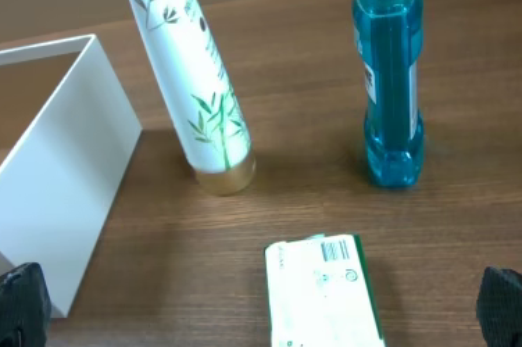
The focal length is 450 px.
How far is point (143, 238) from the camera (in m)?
0.324
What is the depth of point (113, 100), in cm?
37.6
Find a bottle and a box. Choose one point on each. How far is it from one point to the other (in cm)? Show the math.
Bottle: at (388, 3), depth ≈ 23.8 cm
Box: at (326, 337), depth ≈ 21.5 cm
Offset across the image ≈ 17.0 cm
Depth offset = 23.8 - 21.5 = 2.3 cm
Total distance = sqrt(offset across the image^2 + depth offset^2) = sqrt(17.0^2 + 2.3^2) = 17.2 cm
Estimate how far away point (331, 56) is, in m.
0.461
